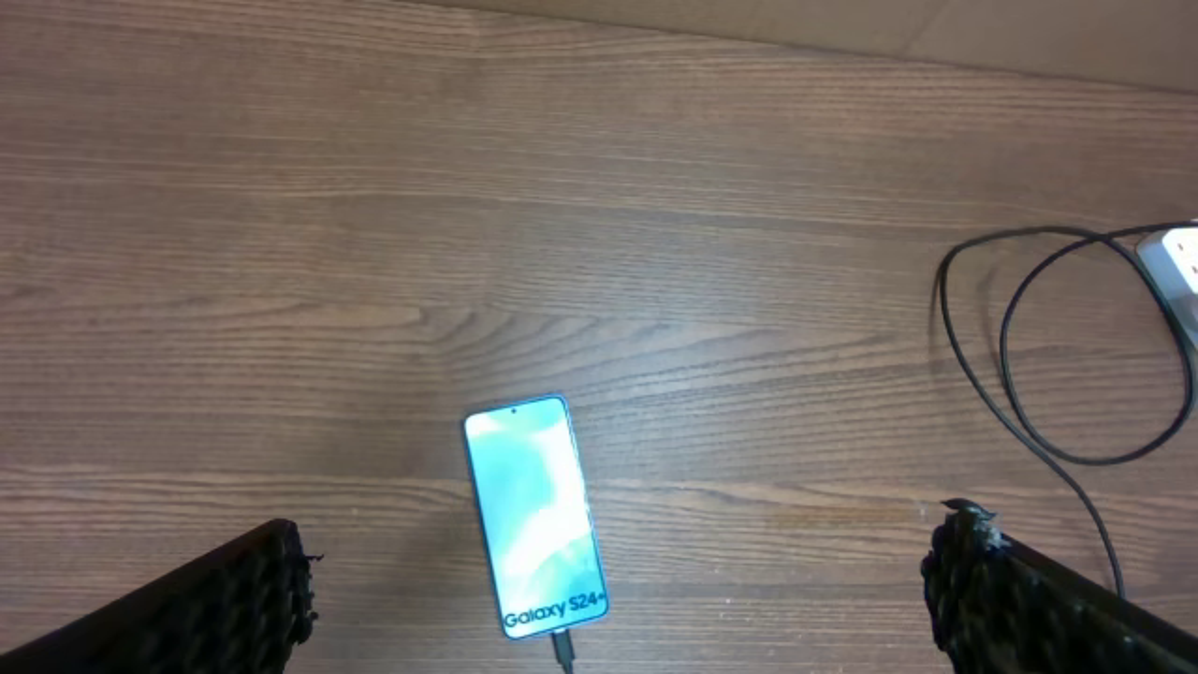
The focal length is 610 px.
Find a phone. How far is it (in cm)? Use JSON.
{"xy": [521, 450], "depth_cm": 43.3}
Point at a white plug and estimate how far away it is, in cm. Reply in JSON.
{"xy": [1167, 251], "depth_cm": 51.6}
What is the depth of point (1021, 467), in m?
0.492
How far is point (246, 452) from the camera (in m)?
0.417
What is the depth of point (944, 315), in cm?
50.7
